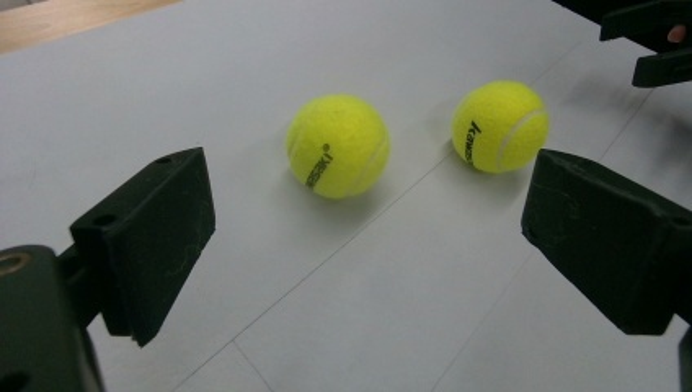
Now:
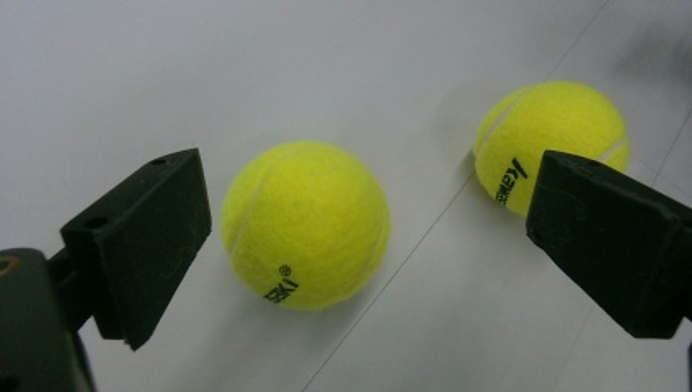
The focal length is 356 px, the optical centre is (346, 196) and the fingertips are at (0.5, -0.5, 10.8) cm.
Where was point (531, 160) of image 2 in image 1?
[482, 120]
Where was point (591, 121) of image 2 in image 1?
[517, 96]
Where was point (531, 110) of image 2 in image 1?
[482, 93]
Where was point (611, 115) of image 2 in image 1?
[531, 94]
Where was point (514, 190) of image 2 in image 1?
[475, 144]
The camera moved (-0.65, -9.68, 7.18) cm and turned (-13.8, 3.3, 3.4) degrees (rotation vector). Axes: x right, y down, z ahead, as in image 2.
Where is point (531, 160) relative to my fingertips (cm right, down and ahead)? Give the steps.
Same point in image 1: (482, 120)
Lens distortion: small
Without the rotation = (482, 120) rotated by (13.8, -3.3, -3.4) degrees = (462, 18)
Disparity in y = 18 - 160 = -142 px
Pixels from centre = 18 - 196 = -178 px
Depth = (focal length * move down - pixels from centre * move ahead) / disparity = (356 * (-9.68) - (-178) * 7.18) / (-142) = (-3446.08 - (-1278.04)) / (-142) = -2168.04 / (-142) = 15.3 cm
Right of the camera = (x - centre x) * depth / focal length = (531 - 346) * 15.3 / 356 = 8.0 cm
Down from the camera = (y - centre y) * depth / focal length = (160 - 196) * 15.3 / 356 = -1.5 cm
From the fingertips = (right, down, depth) - fingertips = (8.0, -1.5, 15.3) - (0.5, -0.5, 10.8) = (7.5, -1.0, 4.5) cm
Would the fingertips close on that exact spot? no
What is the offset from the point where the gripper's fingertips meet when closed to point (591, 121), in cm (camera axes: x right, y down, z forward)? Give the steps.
Same point in image 1: (517, 96)
Lens distortion: small
Without the rotation = (517, 96) rotated by (13.8, -3.3, -3.4) degrees = (500, -12)
Disparity in y = -12 - 121 = -133 px
Pixels from centre = -12 - 196 = -208 px
Depth = (focal length * move down - pixels from centre * move ahead) / disparity = (356 * (-9.68) - (-208) * 7.18) / (-133) = (-3446.08 - (-1493.44)) / (-133) = -1952.64 / (-133) = 14.7 cm
Right of the camera ~ 10.3 cm
Down from the camera ~ -3.1 cm
From the fingertips = (right, down, depth) - fingertips = (10.3, -3.1, 14.7) - (0.5, -0.5, 10.8) = (9.8, -2.6, 3.9) cm
Would the fingertips close on that exact spot? no
